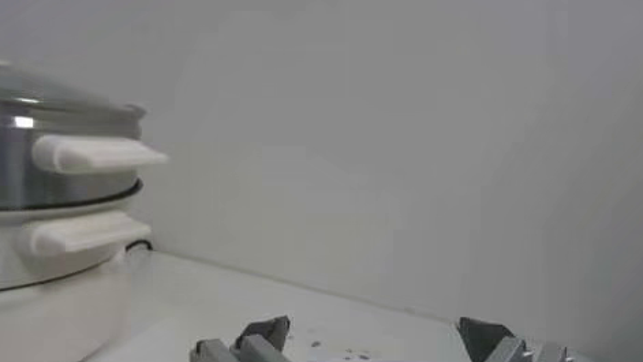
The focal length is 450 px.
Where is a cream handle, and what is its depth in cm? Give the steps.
Pixel: (66, 155)
Edges: (32, 155), (165, 155)
Apparent size = 165 − 32 = 133 px
Physical size ≈ 9.3 cm
Depth = focal length × physical size ÷ apparent size = 450 × 9.3 ÷ 133 = 31.5 cm
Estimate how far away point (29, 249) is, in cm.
30.2
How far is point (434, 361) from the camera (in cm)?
50.5
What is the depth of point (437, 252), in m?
0.606
